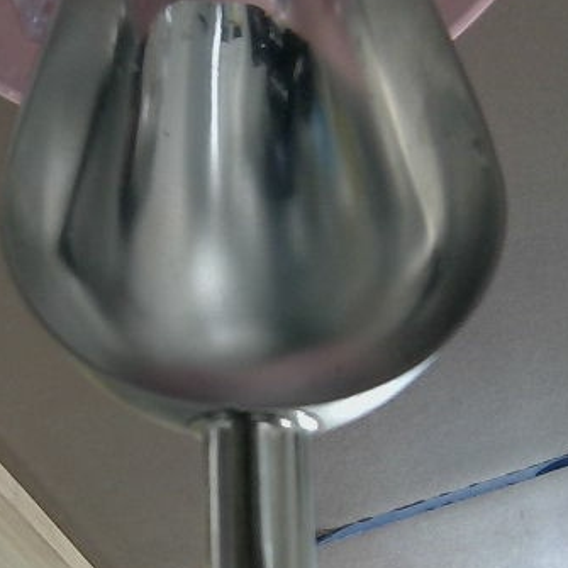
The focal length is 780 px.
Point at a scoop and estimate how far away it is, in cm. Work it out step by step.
Pixel: (253, 211)
Endpoints: (53, 334), (451, 334)
Size in pixels = 451 - 53 = 398 px
Physical size ≈ 6.2 cm
Distance from the camera = focal length · physical size / size in pixels = 780 · 6.2 / 398 = 12.2 cm
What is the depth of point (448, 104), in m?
0.130
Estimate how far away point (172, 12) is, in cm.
12.2
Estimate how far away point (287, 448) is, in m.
0.107
